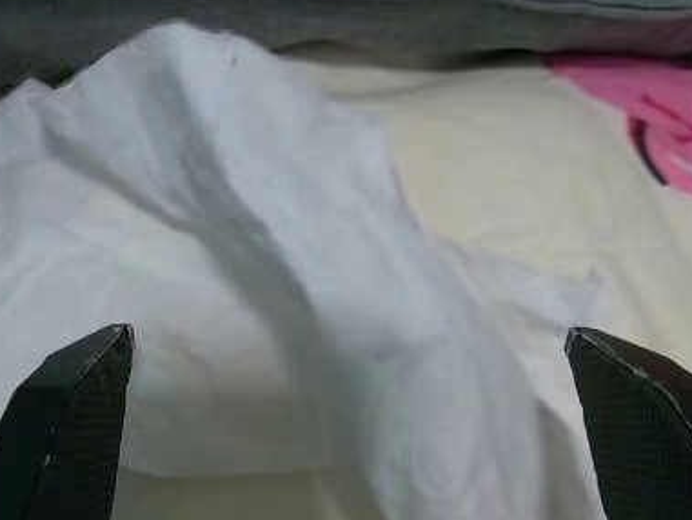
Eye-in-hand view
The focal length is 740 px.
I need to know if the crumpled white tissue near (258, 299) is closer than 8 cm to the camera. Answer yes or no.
No.
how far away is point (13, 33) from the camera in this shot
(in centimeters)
15.4 cm.
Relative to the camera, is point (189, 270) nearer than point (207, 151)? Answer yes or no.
No.
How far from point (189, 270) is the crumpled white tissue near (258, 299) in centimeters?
1.7 cm.
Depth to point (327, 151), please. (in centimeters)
11.9 cm.
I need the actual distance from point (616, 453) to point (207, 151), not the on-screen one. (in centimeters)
7.2 cm.
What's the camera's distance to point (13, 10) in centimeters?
14.7 cm.
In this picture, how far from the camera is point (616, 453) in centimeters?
10.0 cm.
